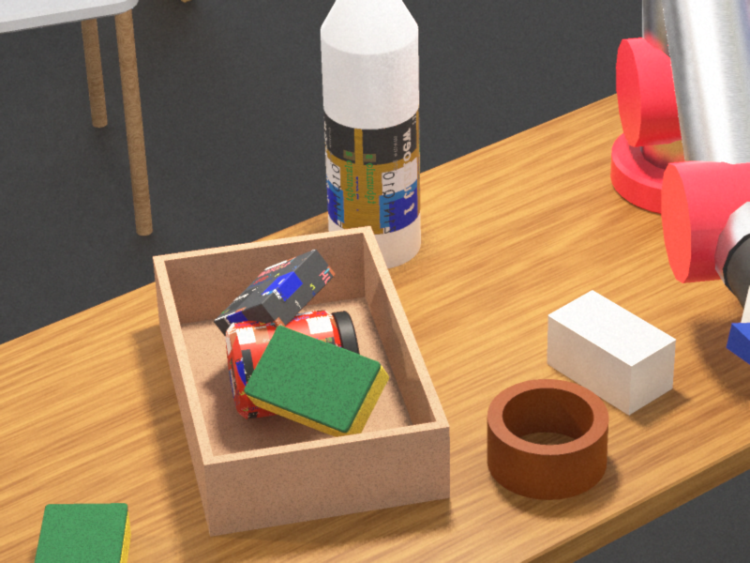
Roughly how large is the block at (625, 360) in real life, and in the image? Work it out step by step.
Real span: about 12.5 cm
Opposite edges: (549, 315), (672, 389)
Span in the image = sqrt((672 - 549)^2 + (389 - 315)^2) = 144 px
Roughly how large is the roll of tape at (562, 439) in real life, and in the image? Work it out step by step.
Real span: about 9.8 cm
Opposite edges: (486, 437), (606, 441)
Span in the image = sqrt((606 - 486)^2 + (441 - 437)^2) = 120 px
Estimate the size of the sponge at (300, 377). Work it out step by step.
Real span: about 10.4 cm
Opposite edges: (259, 361), (374, 406)
Span in the image = sqrt((374 - 259)^2 + (406 - 361)^2) = 123 px
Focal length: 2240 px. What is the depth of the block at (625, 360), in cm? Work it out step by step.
Depth = focal length * real span / span in the image = 2240 * 12.5 / 144 = 194.4 cm
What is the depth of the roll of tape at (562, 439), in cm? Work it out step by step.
Depth = focal length * real span / span in the image = 2240 * 9.8 / 120 = 182.9 cm
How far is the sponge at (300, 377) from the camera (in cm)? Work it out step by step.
Depth = focal length * real span / span in the image = 2240 * 10.4 / 123 = 189.4 cm
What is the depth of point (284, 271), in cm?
194.2
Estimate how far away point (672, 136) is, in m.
2.152
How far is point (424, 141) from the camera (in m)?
4.094
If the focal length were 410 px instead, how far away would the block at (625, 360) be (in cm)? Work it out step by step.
Depth = focal length * real span / span in the image = 410 * 12.5 / 144 = 35.6 cm
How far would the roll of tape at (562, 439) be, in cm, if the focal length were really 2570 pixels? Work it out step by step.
Depth = focal length * real span / span in the image = 2570 * 9.8 / 120 = 209.9 cm
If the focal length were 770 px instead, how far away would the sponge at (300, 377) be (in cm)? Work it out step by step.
Depth = focal length * real span / span in the image = 770 * 10.4 / 123 = 65.1 cm
